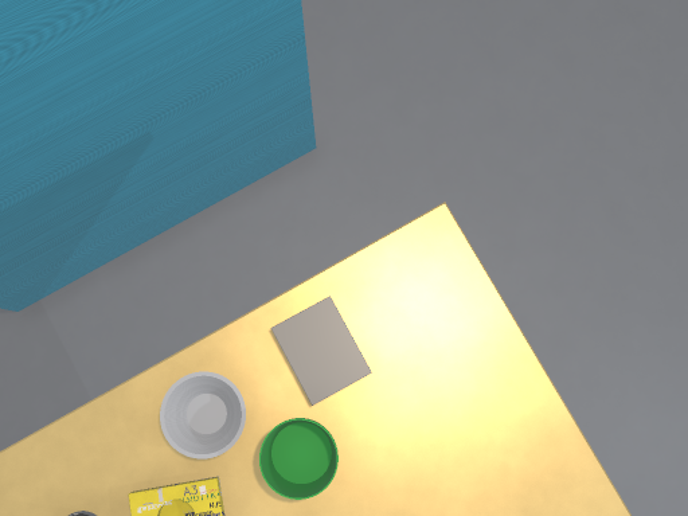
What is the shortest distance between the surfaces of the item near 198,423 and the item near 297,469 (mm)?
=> 26
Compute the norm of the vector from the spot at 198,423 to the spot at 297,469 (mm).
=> 113
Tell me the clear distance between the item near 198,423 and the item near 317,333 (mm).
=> 58
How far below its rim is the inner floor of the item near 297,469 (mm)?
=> 59
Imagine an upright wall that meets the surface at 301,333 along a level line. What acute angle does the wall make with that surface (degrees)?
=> 90
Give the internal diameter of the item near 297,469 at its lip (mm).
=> 73
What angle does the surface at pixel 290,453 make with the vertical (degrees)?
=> 90
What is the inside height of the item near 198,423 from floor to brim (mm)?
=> 24
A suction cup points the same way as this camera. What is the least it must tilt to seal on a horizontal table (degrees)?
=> 8
